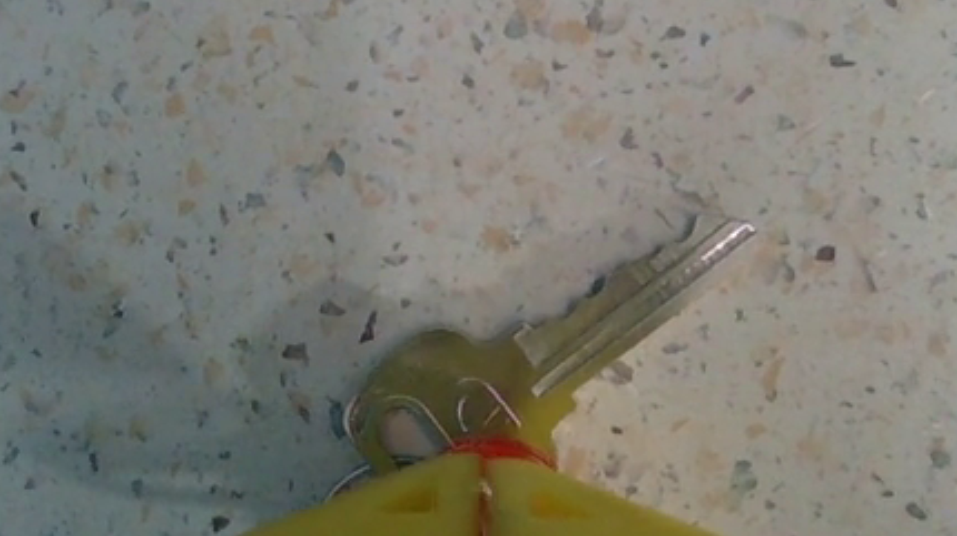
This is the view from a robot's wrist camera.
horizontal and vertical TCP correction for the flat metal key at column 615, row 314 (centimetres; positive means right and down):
[1.5, -1.4]
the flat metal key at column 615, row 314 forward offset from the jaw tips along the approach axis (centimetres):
1.6
